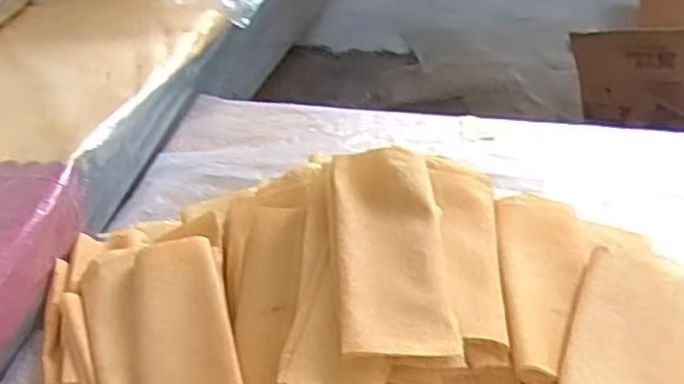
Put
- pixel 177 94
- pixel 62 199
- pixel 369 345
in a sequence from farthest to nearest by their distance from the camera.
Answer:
pixel 177 94, pixel 62 199, pixel 369 345

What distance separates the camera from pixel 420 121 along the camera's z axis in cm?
118.0

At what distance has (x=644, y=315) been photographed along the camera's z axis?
700mm

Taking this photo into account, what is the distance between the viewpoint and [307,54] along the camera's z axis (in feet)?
7.530

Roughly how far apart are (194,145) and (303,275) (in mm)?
499

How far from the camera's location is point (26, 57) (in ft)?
3.603

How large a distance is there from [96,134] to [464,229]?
0.514m

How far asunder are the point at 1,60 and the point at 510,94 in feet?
4.643

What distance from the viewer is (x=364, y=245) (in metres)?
0.705

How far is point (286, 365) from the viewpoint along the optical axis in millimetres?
635

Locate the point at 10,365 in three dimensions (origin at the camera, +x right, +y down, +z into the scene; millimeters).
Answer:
(-391, 204, 719)

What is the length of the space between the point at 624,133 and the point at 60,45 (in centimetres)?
96.1

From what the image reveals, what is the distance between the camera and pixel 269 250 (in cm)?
76.0

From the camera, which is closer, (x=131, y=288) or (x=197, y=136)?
(x=131, y=288)

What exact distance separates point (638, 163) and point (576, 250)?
357 millimetres

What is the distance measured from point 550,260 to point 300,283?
0.281 m

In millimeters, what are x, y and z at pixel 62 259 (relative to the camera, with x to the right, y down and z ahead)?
(-358, 85, 800)

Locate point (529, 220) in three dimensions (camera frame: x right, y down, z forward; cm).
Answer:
(21.2, 3.6, 80.2)

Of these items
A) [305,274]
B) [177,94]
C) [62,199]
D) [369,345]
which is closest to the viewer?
[369,345]

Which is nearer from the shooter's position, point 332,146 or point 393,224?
point 393,224

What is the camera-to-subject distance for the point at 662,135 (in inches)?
45.22

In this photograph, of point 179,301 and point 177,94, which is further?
point 177,94

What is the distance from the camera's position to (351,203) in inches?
29.14
